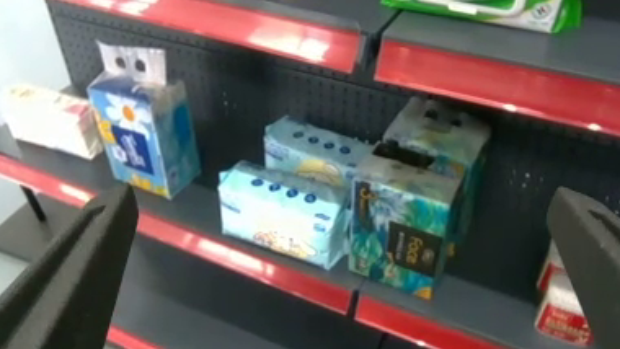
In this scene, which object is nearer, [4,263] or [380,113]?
[380,113]

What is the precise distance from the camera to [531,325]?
745 mm

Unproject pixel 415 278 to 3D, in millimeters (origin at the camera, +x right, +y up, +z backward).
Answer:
(153, -150, -760)

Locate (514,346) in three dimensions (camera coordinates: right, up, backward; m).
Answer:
(0.283, -0.237, -0.715)

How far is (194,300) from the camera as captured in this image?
119.3 centimetres

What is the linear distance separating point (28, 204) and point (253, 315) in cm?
83.8

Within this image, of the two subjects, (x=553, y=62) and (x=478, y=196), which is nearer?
(x=553, y=62)

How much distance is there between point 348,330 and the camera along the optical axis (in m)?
1.138

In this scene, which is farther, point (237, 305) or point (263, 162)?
point (237, 305)

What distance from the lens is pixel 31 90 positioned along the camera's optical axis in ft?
3.383

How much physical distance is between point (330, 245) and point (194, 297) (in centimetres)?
53.6

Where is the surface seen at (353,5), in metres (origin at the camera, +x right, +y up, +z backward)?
(0.048, 0.183, -0.603)

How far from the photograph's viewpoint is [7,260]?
144.3 cm

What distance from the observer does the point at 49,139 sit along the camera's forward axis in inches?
40.47

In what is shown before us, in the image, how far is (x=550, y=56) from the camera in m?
0.508

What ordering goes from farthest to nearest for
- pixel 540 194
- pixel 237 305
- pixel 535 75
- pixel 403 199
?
pixel 237 305, pixel 540 194, pixel 403 199, pixel 535 75

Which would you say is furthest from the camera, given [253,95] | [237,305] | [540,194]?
[237,305]

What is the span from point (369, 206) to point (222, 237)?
0.273m

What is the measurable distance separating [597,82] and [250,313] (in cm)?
88.3

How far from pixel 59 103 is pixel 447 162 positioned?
28.09 inches

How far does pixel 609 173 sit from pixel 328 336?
62.7 cm

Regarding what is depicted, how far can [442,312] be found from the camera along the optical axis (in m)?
0.760

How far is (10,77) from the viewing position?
2.184m
